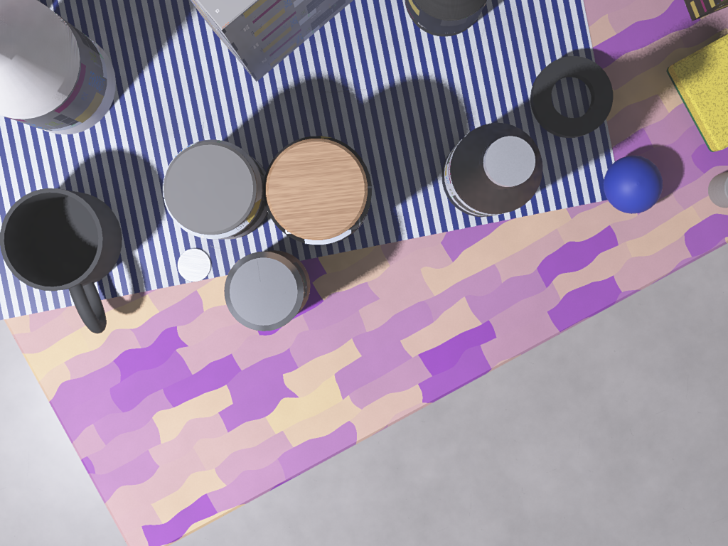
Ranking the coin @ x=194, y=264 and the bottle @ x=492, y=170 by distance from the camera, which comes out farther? The coin
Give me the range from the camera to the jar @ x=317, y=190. 1049 millimetres
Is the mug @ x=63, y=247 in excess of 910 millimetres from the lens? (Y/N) Y
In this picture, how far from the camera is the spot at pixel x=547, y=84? 1166 millimetres
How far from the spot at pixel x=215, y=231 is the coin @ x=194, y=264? 148 millimetres
